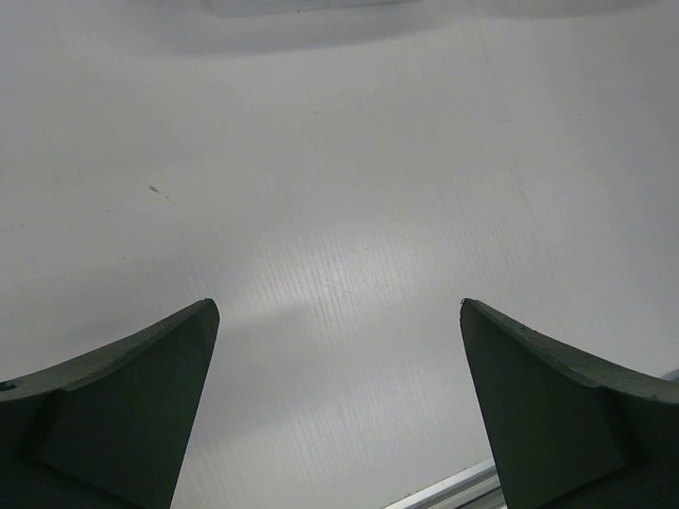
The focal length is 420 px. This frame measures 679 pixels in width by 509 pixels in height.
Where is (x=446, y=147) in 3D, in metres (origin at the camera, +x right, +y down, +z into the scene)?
(0.099, -0.100, 0.352)

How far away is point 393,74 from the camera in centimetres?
34.7

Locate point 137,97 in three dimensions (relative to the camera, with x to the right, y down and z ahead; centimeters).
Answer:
(-14.0, -12.2, 30.1)

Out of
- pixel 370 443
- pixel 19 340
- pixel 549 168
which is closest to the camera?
pixel 19 340

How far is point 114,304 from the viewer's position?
287 mm

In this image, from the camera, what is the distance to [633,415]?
0.197 feet

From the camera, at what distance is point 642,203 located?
0.393 m

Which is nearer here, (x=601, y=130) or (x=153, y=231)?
(x=153, y=231)

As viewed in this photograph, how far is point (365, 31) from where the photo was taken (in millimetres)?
345

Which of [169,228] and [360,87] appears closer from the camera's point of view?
[169,228]

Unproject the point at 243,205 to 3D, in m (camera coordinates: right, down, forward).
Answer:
(-0.065, -0.044, 0.311)

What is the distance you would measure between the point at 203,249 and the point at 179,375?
0.196 metres

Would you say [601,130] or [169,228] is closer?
[169,228]

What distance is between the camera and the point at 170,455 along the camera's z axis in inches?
4.40

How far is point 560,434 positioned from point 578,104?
0.407 metres

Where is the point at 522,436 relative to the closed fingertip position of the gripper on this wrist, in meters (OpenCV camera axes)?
(0.048, 0.024, -0.051)

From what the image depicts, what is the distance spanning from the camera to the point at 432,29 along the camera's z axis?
0.360 metres

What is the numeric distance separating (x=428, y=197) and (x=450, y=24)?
0.162m

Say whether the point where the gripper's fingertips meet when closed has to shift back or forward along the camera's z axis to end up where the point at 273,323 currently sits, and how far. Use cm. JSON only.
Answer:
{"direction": "forward", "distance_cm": 15.9}

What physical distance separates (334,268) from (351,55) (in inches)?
6.99

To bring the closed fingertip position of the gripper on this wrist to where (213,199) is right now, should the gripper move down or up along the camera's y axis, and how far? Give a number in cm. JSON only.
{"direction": "up", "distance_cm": 6.5}

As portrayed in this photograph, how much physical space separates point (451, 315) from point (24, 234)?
31.5 cm

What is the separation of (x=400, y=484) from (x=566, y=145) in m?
0.332

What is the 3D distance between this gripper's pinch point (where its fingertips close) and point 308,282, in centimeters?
16.8

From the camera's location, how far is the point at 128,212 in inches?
11.56

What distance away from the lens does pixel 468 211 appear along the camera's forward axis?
35.1 centimetres

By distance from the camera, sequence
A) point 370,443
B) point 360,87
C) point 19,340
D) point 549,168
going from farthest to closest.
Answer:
point 549,168 → point 360,87 → point 370,443 → point 19,340
